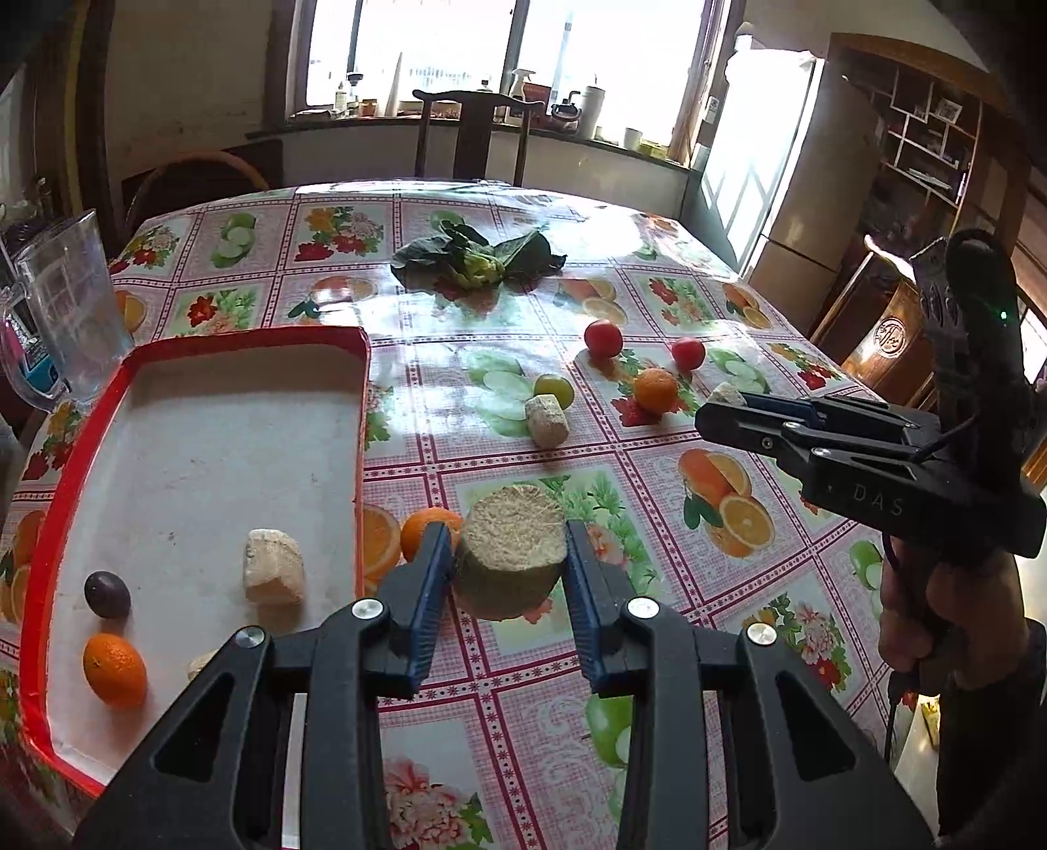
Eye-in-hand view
The real width of the pale cut fruit chunk at 514,538 is roughly 3 centimetres.
The orange at 656,393 and the pale cut fruit chunk at 514,538 differ in depth, and the closer of them is the pale cut fruit chunk.
